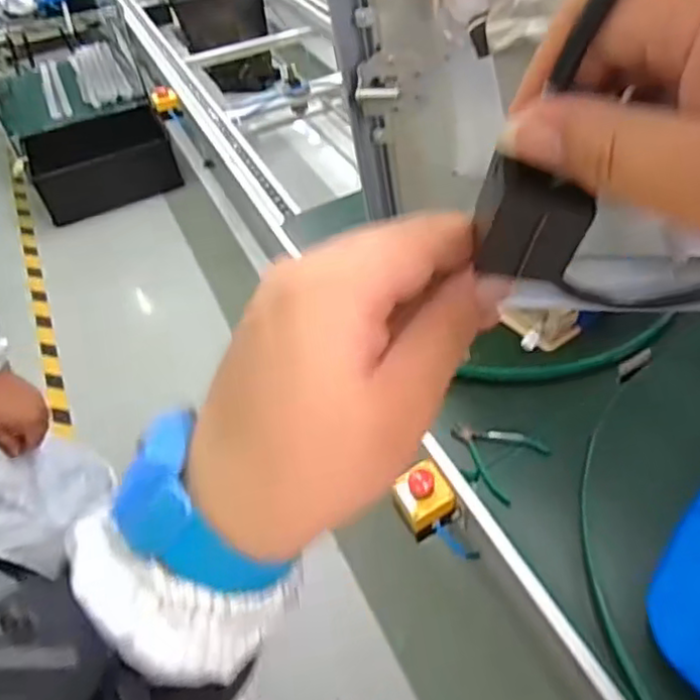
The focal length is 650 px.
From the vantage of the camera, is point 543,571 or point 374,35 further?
point 543,571

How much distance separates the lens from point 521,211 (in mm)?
192

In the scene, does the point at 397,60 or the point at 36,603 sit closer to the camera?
the point at 36,603

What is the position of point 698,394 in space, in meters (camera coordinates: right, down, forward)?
(0.556, 0.070, 0.988)

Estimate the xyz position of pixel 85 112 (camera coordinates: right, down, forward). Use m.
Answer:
(-0.993, -0.928, 2.542)

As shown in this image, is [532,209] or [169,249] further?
[169,249]

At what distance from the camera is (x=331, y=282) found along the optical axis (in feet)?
0.68

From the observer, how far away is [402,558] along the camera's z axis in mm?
1510

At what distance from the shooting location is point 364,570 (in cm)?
152.8

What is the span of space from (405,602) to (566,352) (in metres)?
0.70

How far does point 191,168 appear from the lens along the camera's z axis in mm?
2531

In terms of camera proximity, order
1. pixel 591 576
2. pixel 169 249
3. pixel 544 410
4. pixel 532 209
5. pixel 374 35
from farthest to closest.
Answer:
pixel 169 249 > pixel 544 410 > pixel 591 576 > pixel 374 35 > pixel 532 209

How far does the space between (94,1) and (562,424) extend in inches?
91.50

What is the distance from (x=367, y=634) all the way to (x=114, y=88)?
2220 mm

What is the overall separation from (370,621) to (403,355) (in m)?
1.37

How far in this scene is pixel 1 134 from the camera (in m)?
2.55

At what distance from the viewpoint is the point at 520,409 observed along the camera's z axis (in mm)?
1028

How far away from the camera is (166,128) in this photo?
2484mm

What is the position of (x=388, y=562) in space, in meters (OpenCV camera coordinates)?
(0.102, 0.435, 1.515)

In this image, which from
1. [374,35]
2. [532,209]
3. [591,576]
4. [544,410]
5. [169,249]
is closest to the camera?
[532,209]

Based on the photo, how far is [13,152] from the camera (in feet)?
8.40

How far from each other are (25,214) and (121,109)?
0.51 metres

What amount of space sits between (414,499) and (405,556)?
0.55 m
